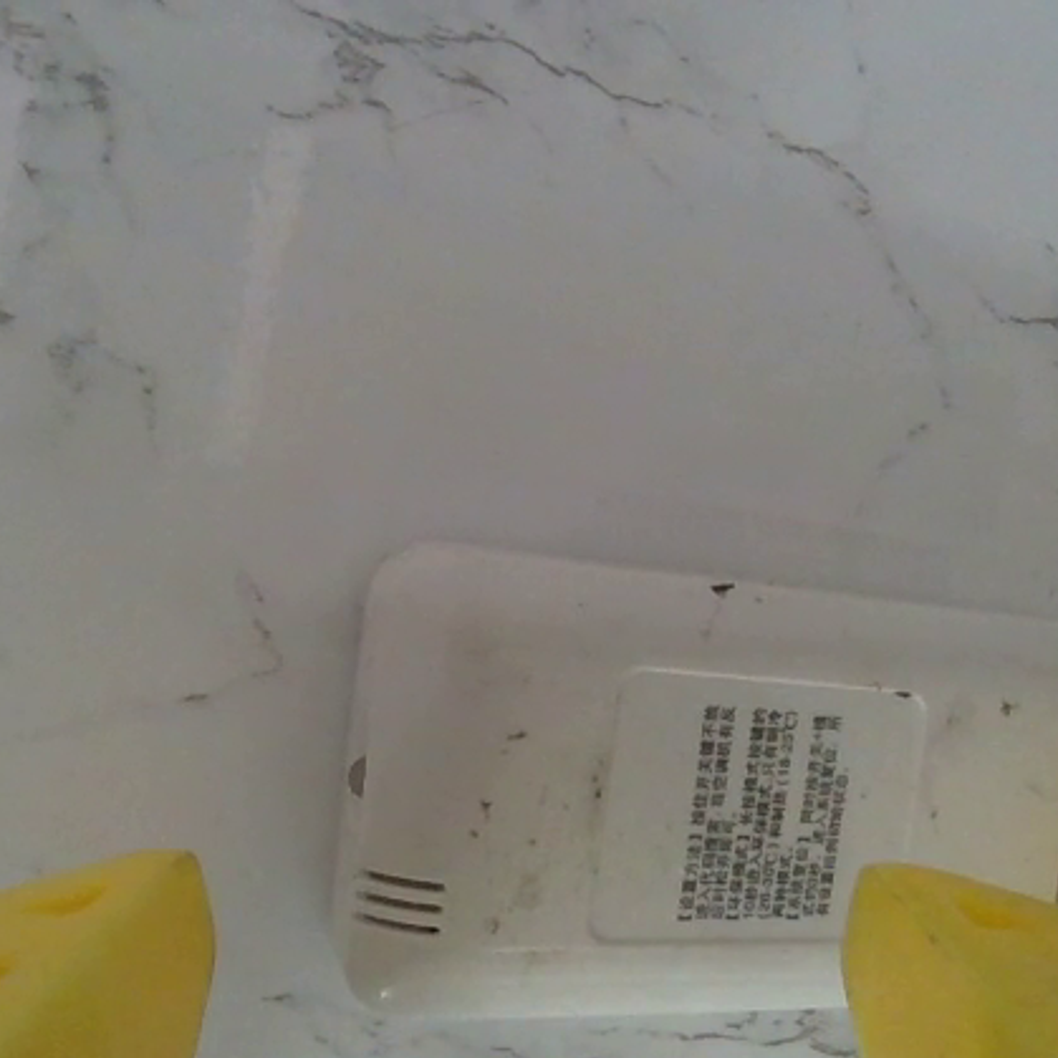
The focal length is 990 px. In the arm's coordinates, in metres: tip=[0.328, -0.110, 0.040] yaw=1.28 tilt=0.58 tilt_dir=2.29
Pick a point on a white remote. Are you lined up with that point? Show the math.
White remote: pixel (549, 756)
Where the gripper would land: (493, 870)
Error right in the picture ≈ 0.007 m
Error up in the picture ≈ 0.012 m
Picture right, in the arm's axes = (cos(yaw), sin(yaw)) = (cos(1.28), sin(1.28)) = (0.287, 0.958)
Picture up, in the arm's axes = (-sin(yaw), cos(yaw)) = (-0.958, 0.287)
Move = error right × picture right + error up × picture up = 0.007 × (0.287, 0.958) + 0.012 × (-0.958, 0.287) = (-0.009, 0.010) m
Goal = tip + move = (0.328, -0.110) + (-0.009, 0.010) = (0.319, -0.100) m
Length of the move = √((-0.009)² + 0.010²) = 0.013 m
Lined up (within 0.02 m)? 0.013 < 0.02, so yes
